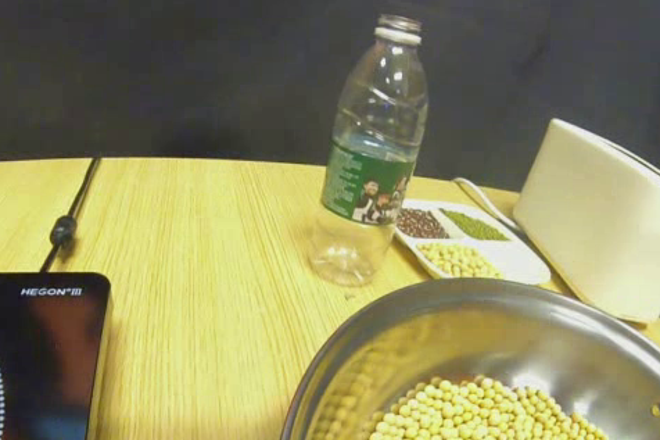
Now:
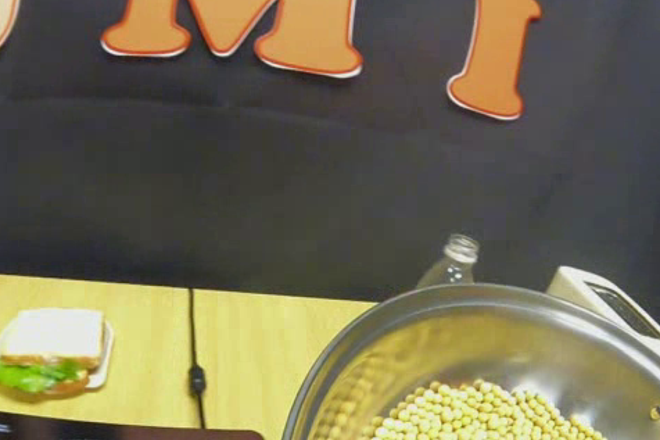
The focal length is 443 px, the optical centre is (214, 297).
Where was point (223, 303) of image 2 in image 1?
[134, 167]
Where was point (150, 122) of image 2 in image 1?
out of view
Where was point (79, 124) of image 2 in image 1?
out of view
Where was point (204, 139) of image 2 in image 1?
[108, 2]
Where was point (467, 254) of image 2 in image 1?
[406, 39]
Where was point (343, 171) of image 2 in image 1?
[273, 26]
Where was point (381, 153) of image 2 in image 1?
[318, 6]
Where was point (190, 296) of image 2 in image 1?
[96, 162]
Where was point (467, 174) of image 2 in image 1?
[428, 34]
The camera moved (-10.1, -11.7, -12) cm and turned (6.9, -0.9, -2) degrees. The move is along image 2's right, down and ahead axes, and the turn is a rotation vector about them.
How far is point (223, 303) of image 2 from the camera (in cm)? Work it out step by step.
Same point in image 1: (134, 167)
Lens distortion: too large to triangulate
Depth by eye ≈ 67.8 cm
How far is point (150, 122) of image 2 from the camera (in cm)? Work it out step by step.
Same point in image 1: out of view, so can't triangulate
Depth by eye ≈ 59.3 cm
